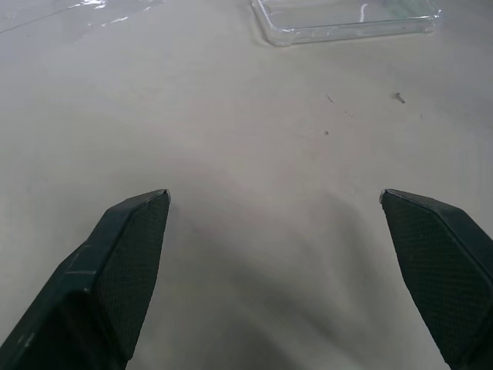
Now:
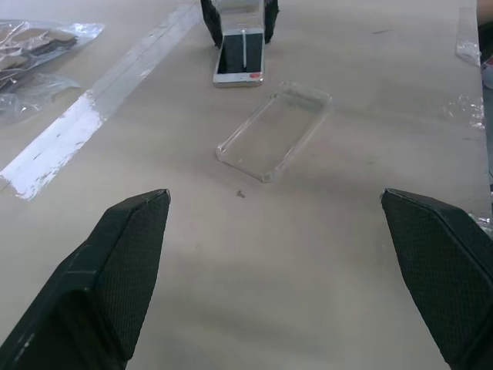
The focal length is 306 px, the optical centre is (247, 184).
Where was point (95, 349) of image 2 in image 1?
on the gripper
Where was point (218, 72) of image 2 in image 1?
out of view
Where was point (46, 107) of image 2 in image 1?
out of view
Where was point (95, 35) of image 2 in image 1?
out of view
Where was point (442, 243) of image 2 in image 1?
on the gripper
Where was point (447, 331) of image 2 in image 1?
on the gripper
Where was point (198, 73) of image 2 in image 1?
out of view
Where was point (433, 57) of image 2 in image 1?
out of view
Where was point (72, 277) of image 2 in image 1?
on the gripper
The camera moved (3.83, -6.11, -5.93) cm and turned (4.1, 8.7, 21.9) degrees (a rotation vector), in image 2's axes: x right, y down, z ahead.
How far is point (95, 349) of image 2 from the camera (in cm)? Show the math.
Match in image 1: it moves with the camera, so can't triangulate
Estimated depth ≈ 6.0 cm
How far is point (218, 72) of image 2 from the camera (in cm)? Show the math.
Match in image 1: out of view, so can't triangulate
Estimated depth ≈ 31.3 cm
